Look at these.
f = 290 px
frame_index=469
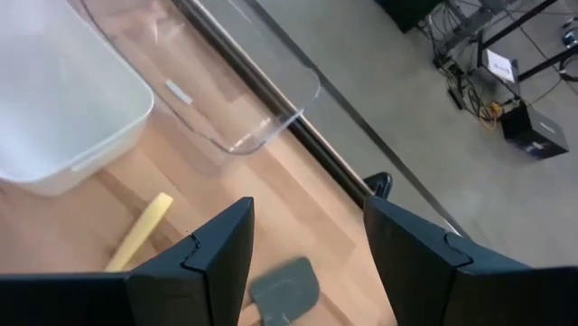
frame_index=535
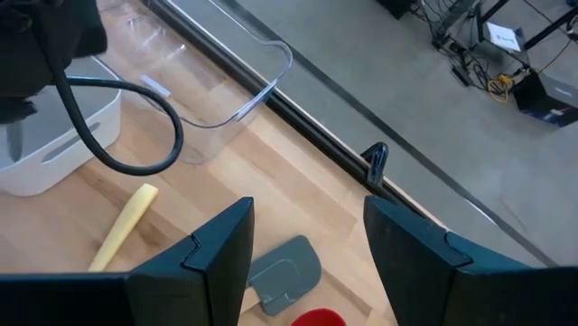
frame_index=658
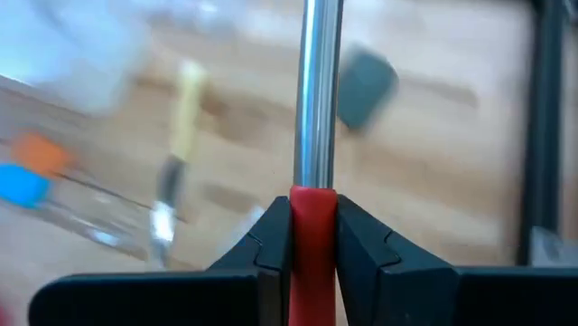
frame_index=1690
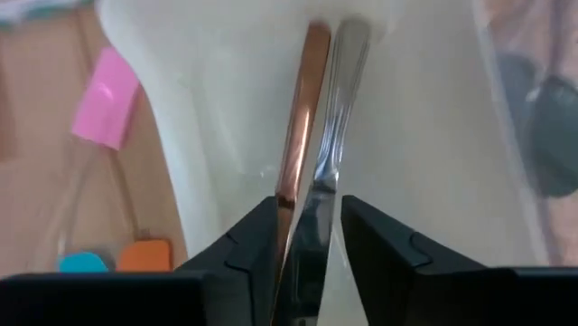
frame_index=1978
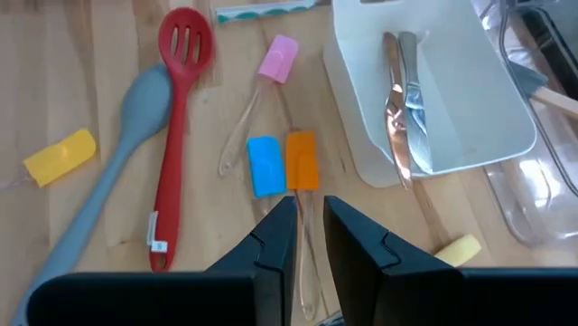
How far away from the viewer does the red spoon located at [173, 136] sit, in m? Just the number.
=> 0.28
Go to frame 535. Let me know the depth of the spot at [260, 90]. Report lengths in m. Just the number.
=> 0.44
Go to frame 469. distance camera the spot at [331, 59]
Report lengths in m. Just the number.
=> 1.88
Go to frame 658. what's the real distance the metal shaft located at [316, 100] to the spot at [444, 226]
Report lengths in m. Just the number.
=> 0.22
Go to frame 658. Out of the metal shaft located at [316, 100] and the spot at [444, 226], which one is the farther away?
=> spot at [444, 226]
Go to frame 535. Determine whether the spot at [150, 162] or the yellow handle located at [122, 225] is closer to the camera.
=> yellow handle located at [122, 225]
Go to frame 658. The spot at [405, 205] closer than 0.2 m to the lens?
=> no
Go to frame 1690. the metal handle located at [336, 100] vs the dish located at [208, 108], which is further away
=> dish
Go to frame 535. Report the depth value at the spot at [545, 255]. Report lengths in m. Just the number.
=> 1.73
